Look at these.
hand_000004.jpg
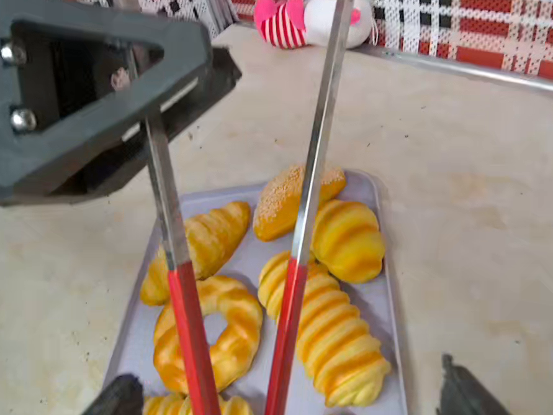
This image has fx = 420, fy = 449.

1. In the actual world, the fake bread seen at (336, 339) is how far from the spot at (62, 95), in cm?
25.9 centimetres
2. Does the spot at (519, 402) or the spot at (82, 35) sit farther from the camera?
the spot at (519, 402)
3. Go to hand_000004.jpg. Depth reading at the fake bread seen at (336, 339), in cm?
33.7 centimetres
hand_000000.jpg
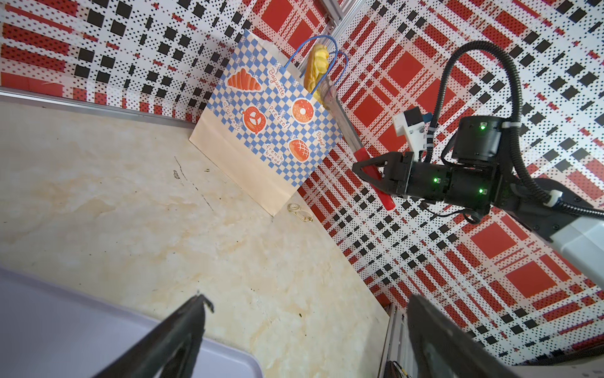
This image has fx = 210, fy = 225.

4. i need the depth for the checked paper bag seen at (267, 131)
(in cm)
46.3 centimetres
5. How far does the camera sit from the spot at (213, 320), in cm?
31.0 centimetres
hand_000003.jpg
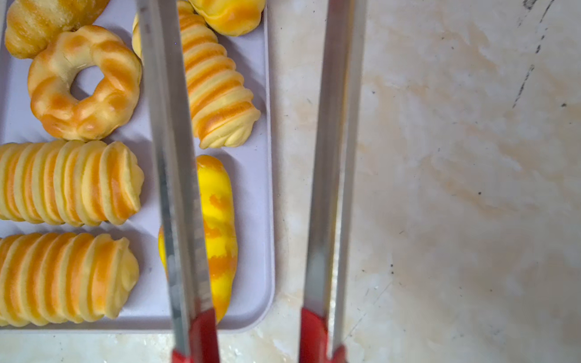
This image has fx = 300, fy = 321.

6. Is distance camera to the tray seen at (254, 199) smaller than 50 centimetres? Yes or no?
yes
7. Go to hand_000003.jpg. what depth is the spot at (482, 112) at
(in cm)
27.8 centimetres
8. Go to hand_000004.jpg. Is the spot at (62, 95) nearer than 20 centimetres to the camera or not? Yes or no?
yes
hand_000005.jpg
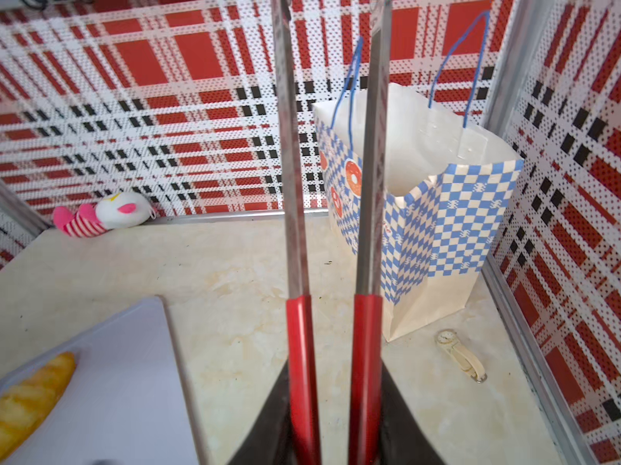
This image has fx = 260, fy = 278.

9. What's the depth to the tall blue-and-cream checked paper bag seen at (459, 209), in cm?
29.4 centimetres
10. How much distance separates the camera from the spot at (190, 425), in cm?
39.4 centimetres
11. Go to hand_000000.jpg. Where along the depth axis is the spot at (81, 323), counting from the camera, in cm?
22.2 centimetres
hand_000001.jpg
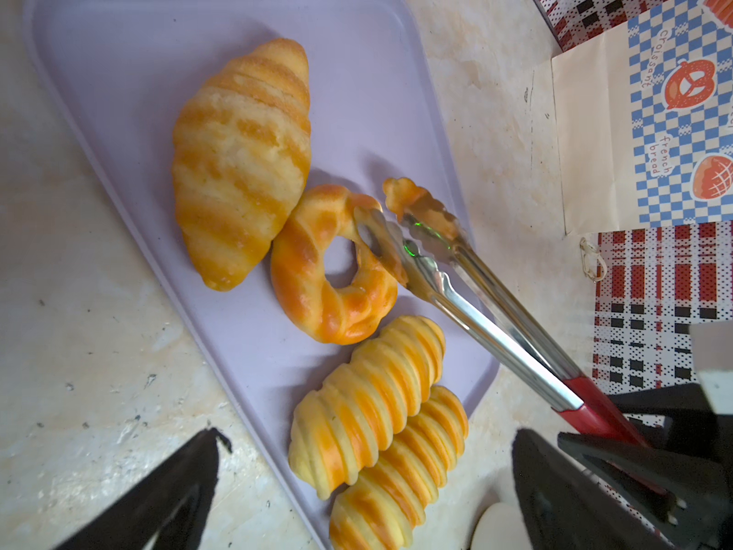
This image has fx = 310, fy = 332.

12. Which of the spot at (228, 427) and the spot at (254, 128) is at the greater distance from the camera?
the spot at (228, 427)
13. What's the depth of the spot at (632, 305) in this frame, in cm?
66.4 centimetres
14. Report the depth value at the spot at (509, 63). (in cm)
41.6 centimetres
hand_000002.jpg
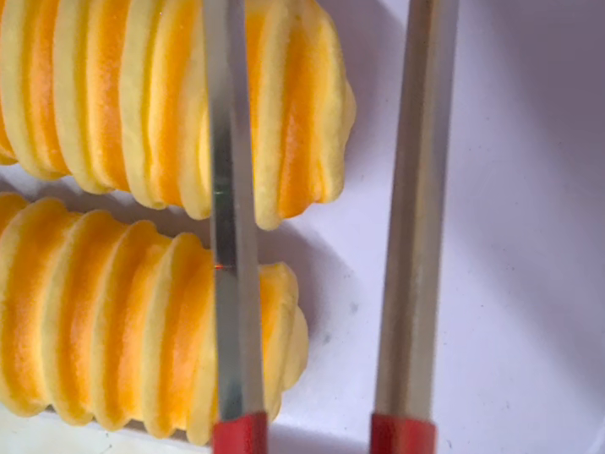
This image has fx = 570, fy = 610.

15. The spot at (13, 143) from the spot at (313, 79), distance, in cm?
8.6 centimetres
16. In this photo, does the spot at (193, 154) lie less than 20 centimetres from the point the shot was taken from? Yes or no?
yes
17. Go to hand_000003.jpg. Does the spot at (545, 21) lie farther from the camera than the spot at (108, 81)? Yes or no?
yes
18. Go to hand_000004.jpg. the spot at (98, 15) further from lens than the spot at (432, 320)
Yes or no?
no
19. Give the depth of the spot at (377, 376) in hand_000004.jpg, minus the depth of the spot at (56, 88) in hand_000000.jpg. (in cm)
-6.1 centimetres
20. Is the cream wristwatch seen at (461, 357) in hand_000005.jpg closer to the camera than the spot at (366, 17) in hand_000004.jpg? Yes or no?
yes
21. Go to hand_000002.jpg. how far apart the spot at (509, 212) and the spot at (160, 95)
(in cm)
11.2 centimetres
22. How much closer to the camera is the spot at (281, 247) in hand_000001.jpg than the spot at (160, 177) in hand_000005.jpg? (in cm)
53.0 centimetres
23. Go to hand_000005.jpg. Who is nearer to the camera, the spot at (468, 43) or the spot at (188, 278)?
the spot at (468, 43)
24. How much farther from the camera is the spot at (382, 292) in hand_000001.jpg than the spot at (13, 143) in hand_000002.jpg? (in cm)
6.0 centimetres
